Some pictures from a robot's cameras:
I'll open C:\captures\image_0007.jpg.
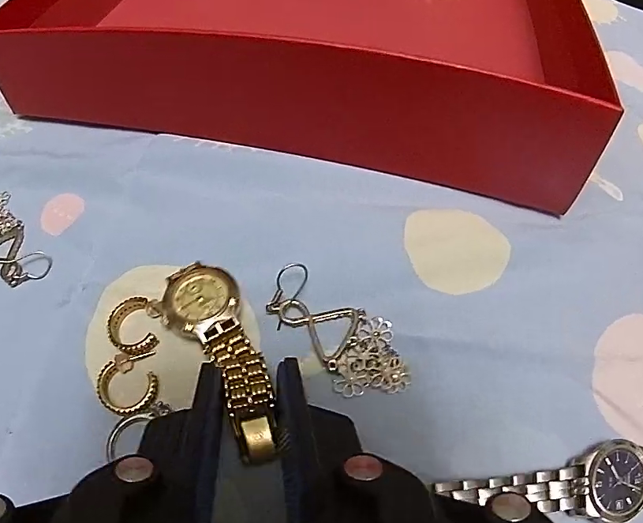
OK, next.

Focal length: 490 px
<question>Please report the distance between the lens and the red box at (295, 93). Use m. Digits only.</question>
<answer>0.144</answer>
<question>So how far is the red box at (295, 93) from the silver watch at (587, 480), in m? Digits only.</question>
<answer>0.142</answer>
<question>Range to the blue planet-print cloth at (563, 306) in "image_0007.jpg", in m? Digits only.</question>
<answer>0.140</answer>
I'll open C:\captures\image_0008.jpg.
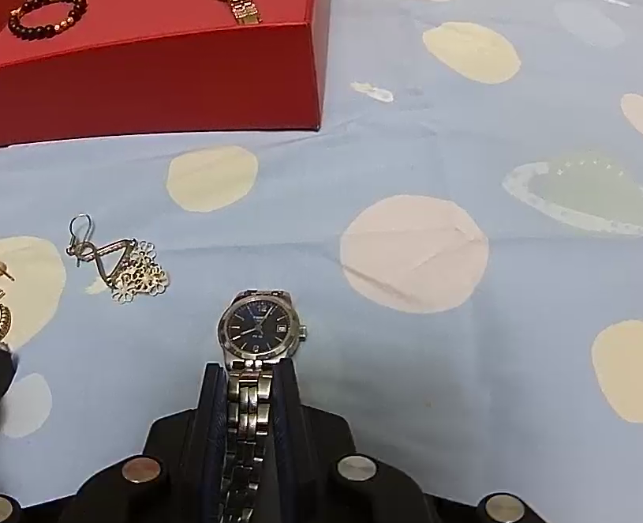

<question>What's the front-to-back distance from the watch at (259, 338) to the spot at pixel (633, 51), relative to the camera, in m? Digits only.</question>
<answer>0.065</answer>
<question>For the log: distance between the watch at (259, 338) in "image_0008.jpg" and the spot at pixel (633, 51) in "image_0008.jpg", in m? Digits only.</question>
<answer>0.241</answer>
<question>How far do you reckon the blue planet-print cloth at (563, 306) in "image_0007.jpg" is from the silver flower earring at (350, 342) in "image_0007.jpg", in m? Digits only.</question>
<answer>0.069</answer>
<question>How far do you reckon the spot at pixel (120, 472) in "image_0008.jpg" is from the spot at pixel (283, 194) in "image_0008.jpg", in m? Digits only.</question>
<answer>0.116</answer>
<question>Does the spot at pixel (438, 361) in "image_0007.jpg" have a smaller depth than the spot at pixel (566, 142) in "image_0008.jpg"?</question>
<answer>yes</answer>
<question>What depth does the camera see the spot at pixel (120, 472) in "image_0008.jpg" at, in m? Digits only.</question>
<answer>0.074</answer>
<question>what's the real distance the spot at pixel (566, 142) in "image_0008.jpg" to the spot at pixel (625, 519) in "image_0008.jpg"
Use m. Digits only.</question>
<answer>0.139</answer>
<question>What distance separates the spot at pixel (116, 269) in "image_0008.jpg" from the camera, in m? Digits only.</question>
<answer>0.159</answer>
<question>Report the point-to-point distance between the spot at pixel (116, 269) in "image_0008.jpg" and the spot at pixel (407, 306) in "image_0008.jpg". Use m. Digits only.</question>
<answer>0.099</answer>
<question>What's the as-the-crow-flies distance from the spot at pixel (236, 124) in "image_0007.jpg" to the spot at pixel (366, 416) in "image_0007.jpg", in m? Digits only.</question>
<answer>0.105</answer>
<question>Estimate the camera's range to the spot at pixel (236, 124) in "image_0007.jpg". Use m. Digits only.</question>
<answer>0.163</answer>
